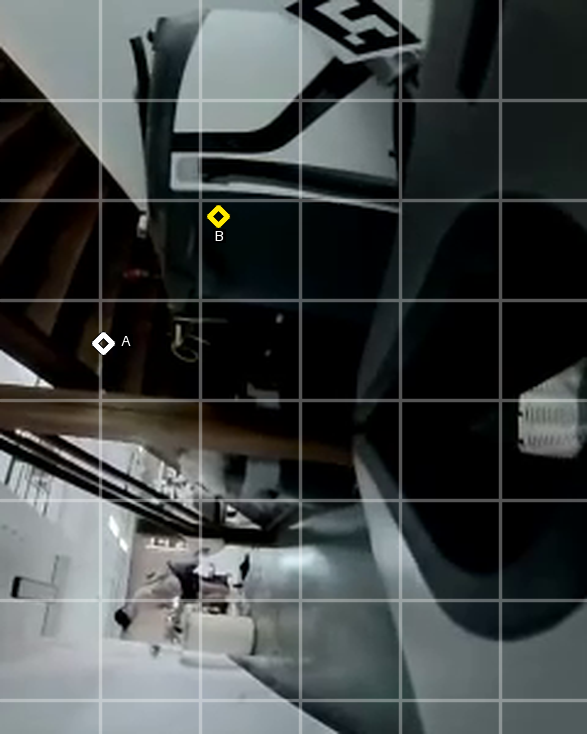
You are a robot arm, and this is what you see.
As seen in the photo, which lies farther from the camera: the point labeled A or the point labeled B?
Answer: The point labeled A
